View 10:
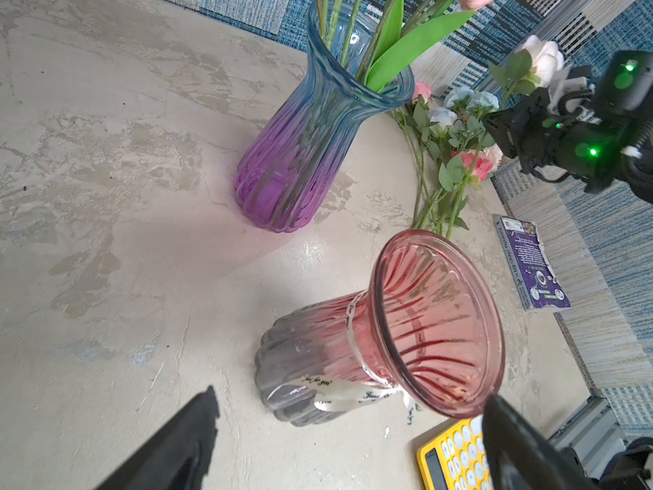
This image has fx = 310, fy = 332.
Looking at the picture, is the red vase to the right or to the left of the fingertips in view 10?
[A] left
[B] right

[B] right

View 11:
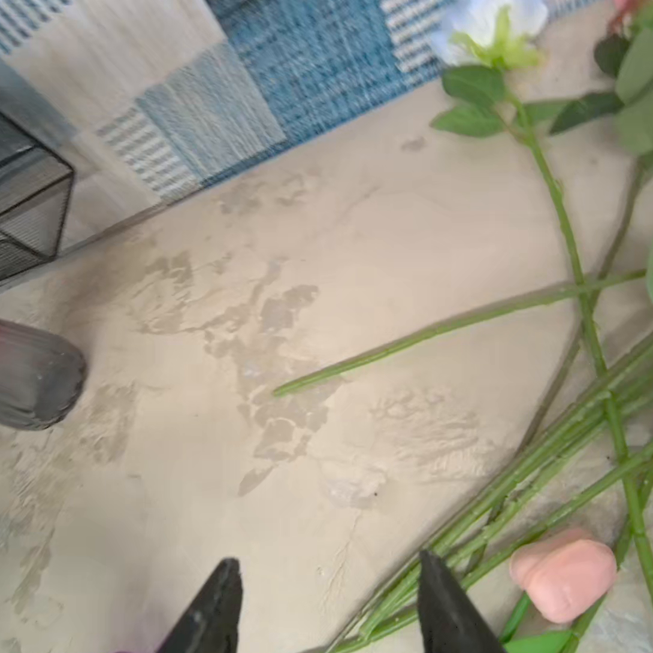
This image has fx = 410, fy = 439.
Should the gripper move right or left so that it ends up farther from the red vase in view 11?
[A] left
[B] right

[B] right

